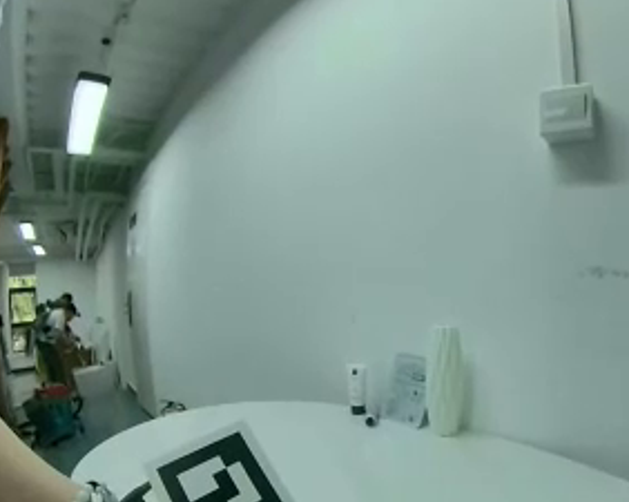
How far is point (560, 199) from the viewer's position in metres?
0.47

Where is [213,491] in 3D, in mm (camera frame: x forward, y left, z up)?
(156, 63, -117)

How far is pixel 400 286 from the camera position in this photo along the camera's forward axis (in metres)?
0.73

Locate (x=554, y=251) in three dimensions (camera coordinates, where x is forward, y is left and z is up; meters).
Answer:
(0.463, -0.375, 0.023)

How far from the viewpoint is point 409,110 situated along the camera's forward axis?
78.1 centimetres

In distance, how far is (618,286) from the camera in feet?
1.20

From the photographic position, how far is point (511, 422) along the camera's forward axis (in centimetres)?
46.6

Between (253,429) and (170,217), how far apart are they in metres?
2.01

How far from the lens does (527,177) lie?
0.52 meters

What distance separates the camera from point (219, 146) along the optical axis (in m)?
1.76

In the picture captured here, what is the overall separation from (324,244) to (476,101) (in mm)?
519

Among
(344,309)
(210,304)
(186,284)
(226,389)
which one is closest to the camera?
(344,309)

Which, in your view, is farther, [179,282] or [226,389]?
[179,282]

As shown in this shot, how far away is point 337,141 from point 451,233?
1.562 ft

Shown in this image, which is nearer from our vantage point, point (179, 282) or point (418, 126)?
point (418, 126)

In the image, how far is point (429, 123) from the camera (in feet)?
2.38

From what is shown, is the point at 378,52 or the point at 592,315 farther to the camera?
the point at 378,52

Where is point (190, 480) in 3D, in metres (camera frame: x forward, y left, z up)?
(0.159, 0.074, -0.111)

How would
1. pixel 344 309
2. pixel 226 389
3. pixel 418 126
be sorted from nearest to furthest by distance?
pixel 418 126 < pixel 344 309 < pixel 226 389

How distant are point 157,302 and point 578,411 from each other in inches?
110.77

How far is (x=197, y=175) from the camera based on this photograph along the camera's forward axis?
2.00 m

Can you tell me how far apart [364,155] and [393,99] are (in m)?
0.15

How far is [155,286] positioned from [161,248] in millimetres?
341
